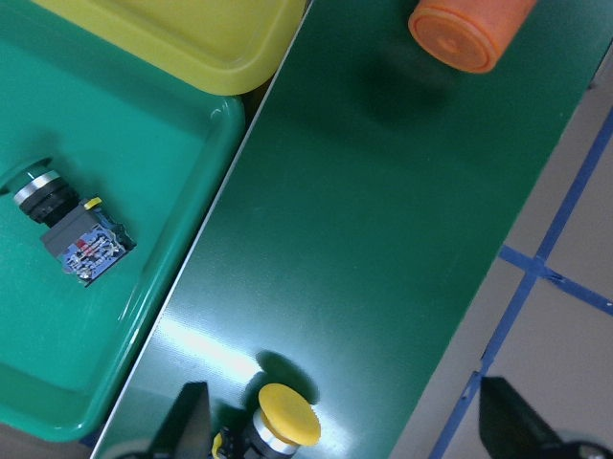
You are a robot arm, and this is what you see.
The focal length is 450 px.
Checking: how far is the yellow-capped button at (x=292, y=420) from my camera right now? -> About 22.6 cm
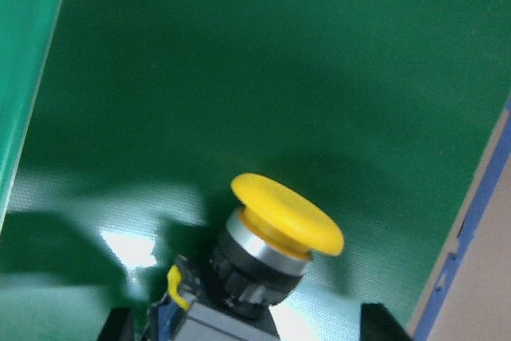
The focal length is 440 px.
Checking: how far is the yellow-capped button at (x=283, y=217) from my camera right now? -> About 12.7 cm
